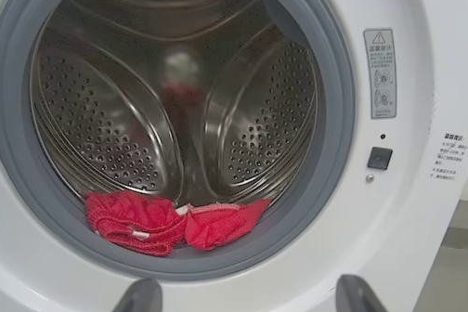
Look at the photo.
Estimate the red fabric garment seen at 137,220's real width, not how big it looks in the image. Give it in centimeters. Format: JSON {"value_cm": 11.0}
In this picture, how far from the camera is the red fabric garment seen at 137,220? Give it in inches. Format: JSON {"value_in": 20.5}
